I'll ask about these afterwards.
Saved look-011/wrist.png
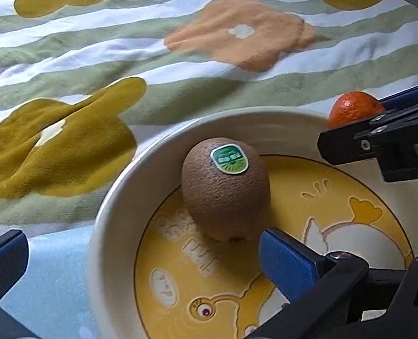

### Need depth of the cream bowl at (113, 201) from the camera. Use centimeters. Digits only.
20.4

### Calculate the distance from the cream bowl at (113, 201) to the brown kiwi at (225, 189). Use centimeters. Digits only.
5.9

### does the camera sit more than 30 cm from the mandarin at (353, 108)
no

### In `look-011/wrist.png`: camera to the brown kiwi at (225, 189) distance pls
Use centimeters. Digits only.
20.5

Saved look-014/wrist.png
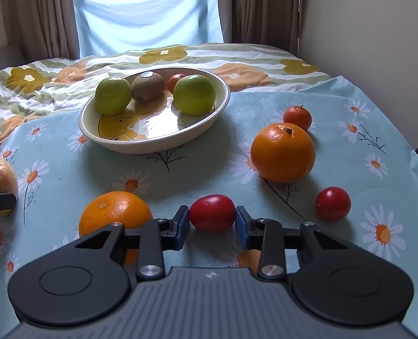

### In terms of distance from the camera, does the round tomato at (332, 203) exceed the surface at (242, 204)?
no

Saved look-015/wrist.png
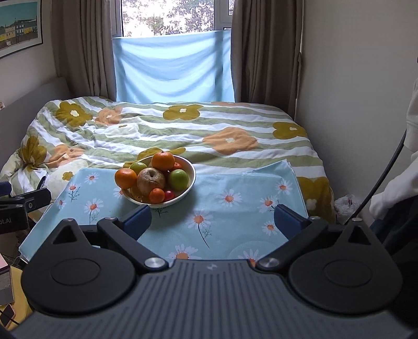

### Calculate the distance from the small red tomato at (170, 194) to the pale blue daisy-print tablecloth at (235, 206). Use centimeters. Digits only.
15.9

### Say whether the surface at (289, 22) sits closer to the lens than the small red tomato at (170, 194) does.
no

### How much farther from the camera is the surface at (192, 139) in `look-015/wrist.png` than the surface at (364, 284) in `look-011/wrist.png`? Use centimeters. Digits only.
95.7

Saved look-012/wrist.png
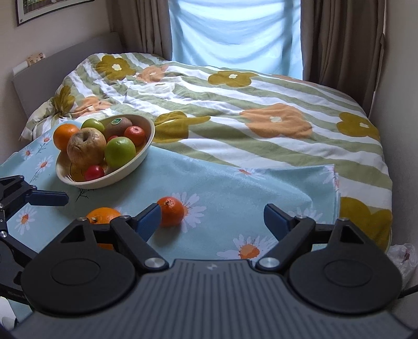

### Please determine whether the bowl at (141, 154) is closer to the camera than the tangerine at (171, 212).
no

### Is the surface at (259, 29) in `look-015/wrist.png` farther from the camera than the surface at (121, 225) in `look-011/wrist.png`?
yes

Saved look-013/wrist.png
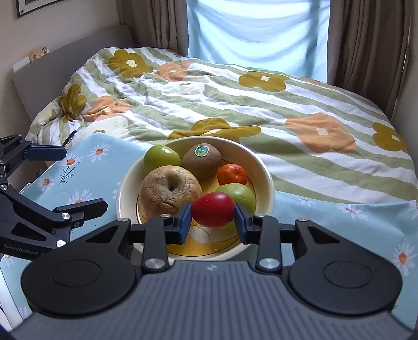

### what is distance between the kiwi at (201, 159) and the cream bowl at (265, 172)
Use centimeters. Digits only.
8.8

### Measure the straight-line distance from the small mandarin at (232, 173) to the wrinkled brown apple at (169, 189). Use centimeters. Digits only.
8.3

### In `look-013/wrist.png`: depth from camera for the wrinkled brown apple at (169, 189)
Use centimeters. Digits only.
20.8

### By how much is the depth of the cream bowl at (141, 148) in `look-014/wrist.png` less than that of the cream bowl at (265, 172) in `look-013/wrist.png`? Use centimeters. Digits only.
4.9

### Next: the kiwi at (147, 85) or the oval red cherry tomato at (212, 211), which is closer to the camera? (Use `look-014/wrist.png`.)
oval red cherry tomato

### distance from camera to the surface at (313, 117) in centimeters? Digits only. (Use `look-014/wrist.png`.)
26.8

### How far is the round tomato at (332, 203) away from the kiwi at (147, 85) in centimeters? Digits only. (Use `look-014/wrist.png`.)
27.0

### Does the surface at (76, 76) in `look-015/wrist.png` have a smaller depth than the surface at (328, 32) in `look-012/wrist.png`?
no

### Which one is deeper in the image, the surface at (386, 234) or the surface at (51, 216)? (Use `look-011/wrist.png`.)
surface at (51, 216)

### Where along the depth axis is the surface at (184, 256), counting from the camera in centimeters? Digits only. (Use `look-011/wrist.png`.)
21.6

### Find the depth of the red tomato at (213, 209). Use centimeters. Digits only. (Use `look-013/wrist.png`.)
13.3

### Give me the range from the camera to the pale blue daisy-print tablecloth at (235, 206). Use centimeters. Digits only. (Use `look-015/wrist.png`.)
46.0

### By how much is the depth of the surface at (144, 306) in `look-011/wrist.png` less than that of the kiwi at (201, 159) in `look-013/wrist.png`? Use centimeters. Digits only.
7.2

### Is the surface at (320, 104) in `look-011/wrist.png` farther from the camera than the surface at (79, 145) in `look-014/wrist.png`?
yes

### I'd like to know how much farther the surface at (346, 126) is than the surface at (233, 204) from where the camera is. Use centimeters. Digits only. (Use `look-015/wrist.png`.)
37.8

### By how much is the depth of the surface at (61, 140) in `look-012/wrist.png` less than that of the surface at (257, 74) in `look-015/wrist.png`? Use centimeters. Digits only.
116.4

